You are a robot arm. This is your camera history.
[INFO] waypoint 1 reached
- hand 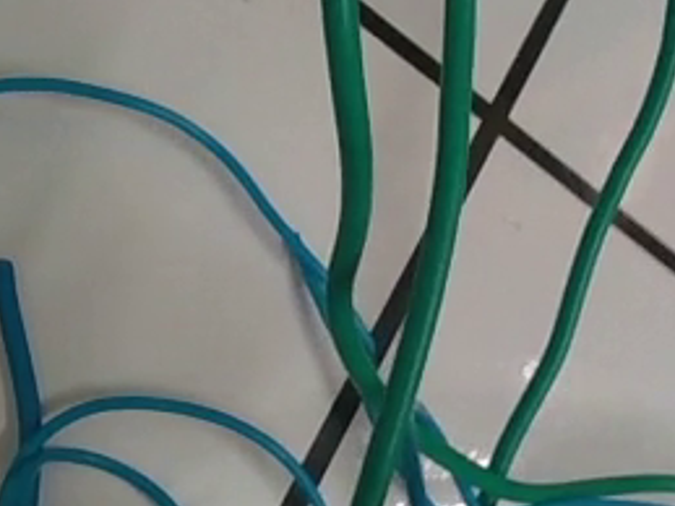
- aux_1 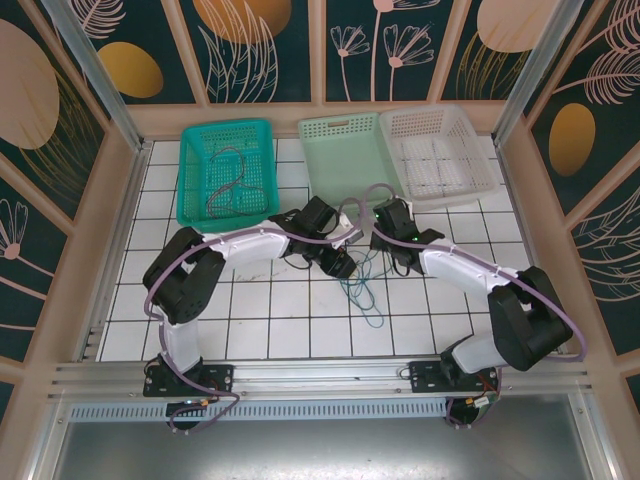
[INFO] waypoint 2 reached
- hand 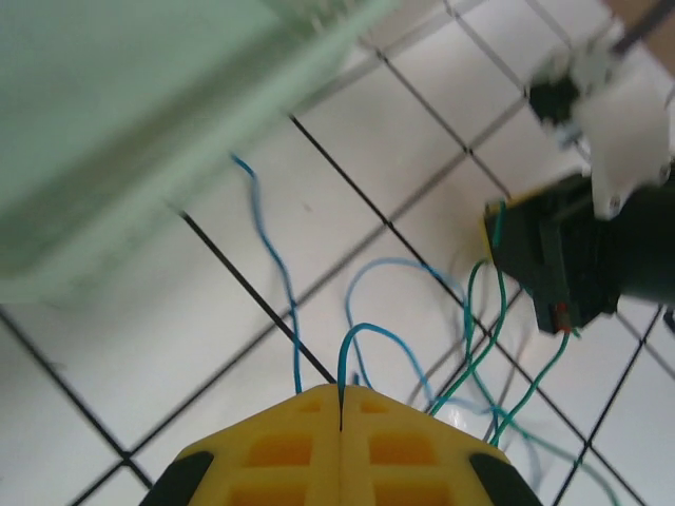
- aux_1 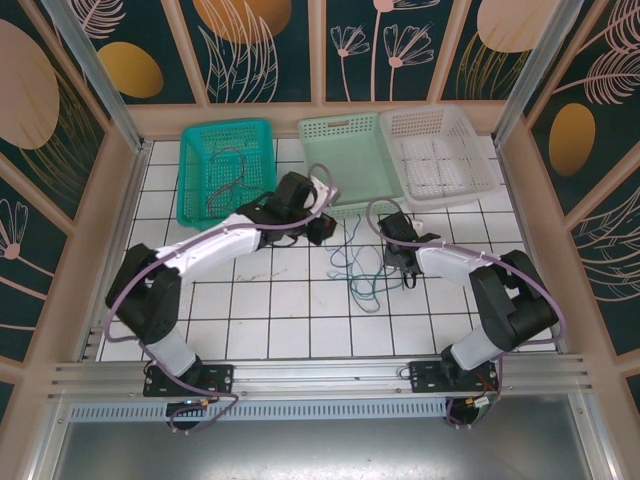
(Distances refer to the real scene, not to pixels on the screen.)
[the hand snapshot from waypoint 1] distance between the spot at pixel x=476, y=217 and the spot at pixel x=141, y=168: 5.6 cm
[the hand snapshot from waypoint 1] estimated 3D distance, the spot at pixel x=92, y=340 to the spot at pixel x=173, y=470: 2.1 cm
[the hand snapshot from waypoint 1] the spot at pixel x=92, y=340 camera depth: 14.4 cm
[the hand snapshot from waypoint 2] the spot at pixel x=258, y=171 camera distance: 26.5 cm
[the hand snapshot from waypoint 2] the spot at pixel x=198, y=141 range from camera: 17.0 cm
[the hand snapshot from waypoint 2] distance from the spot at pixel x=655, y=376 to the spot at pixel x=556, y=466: 12.0 cm
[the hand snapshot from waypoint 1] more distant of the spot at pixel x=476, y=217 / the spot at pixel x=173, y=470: The spot at pixel x=476, y=217
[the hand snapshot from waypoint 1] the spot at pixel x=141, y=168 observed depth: 15.1 cm
